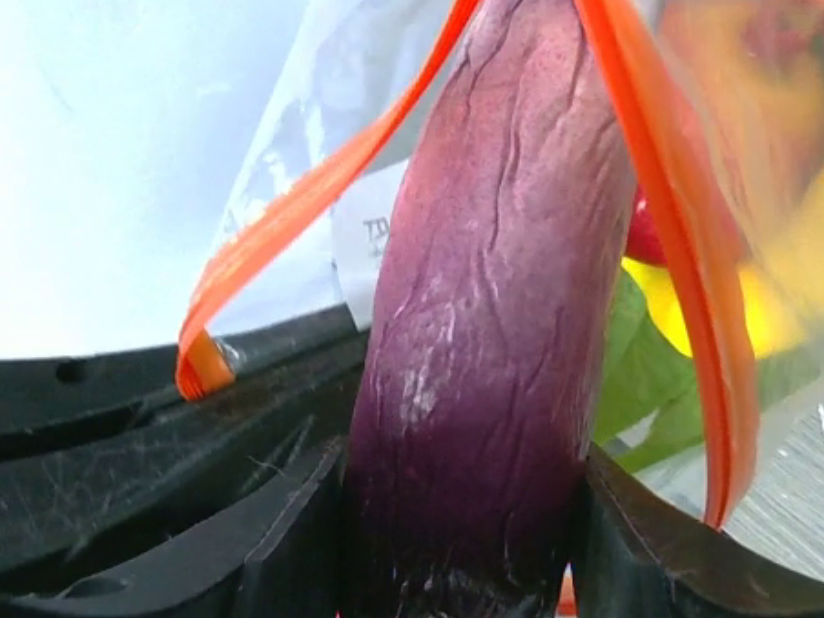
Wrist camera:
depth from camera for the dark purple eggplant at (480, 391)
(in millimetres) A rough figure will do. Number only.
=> 111
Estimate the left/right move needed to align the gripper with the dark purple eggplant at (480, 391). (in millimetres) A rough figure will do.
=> right 4
